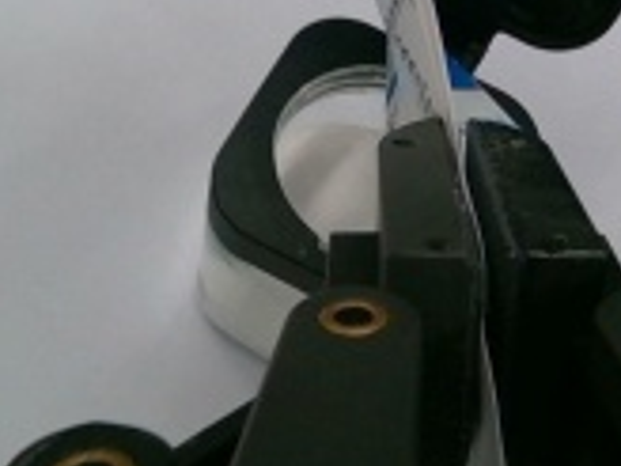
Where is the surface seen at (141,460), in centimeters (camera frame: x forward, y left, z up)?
(6.3, 1.2, -1.7)

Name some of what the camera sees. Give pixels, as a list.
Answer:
- clear container (304, 126)

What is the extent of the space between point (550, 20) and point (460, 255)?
0.488ft

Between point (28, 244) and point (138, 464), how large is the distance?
0.22 meters

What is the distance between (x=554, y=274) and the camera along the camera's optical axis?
8.0 cm

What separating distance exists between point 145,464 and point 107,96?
0.25 meters

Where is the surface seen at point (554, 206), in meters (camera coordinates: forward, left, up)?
(0.089, -0.027, 0.003)

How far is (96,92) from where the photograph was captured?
0.29m

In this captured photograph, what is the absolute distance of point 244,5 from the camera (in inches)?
12.66

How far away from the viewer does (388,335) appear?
73mm

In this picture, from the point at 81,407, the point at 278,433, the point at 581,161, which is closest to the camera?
the point at 278,433

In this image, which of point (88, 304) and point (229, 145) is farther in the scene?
point (88, 304)

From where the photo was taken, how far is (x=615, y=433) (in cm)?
7.4

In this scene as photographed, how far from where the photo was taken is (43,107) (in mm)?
288

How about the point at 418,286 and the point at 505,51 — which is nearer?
the point at 418,286

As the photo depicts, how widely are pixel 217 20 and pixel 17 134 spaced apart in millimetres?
86

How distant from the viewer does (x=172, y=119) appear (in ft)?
0.97

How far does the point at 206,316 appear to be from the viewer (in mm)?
266
